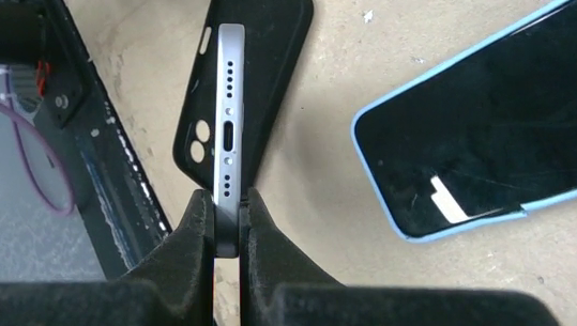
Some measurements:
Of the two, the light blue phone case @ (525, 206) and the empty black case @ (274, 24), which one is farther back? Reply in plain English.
That's the empty black case.
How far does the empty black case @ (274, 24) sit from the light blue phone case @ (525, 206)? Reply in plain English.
Somewhere around 16.8 centimetres.
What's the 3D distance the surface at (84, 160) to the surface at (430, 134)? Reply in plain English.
Estimated: 33.7 centimetres.
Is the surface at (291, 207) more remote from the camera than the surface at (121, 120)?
No.
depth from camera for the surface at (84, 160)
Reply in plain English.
The camera is 43.6 centimetres from the surface at (84, 160).
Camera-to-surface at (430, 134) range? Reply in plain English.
Roughly 23.3 centimetres from the viewpoint.
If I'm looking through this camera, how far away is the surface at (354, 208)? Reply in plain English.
It's about 27.7 centimetres away.
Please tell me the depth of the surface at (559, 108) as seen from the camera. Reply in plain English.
About 20.1 centimetres.
